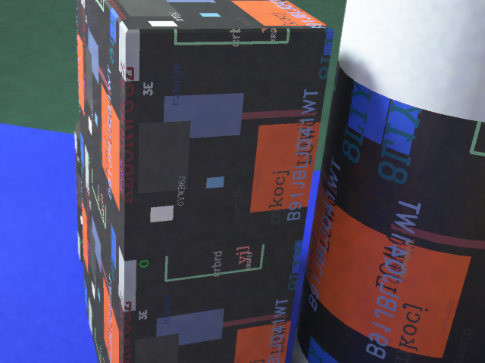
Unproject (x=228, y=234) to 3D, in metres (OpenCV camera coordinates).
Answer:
(-0.005, 0.017, 0.222)

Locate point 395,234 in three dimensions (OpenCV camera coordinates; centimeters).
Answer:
(4.8, 1.7, 21.3)

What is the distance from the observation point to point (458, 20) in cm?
18.0

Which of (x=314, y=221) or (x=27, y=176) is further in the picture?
(x=27, y=176)

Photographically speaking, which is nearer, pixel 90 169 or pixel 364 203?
pixel 364 203

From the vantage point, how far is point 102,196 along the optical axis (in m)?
0.248

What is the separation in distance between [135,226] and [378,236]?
7.7 centimetres

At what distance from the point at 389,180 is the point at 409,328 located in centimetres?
5.3

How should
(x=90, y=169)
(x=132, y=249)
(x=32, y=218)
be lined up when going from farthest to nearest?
(x=32, y=218)
(x=90, y=169)
(x=132, y=249)

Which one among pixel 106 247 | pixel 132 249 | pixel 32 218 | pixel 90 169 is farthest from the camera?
pixel 32 218

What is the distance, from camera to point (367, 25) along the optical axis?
201mm

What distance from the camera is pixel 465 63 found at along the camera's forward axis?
18.3 centimetres

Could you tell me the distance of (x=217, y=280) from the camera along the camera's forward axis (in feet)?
0.753

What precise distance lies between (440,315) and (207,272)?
7.7cm

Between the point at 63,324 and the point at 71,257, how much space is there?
58 mm

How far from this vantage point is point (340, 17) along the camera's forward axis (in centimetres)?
357.9

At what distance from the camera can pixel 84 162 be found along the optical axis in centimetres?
29.4

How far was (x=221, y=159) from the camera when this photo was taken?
208 millimetres

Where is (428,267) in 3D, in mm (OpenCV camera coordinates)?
(58, 27, 212)

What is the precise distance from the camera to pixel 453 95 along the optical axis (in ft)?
0.616

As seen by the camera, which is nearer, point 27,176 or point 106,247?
point 106,247

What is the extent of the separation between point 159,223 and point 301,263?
0.647 feet

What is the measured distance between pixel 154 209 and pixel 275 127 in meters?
0.045
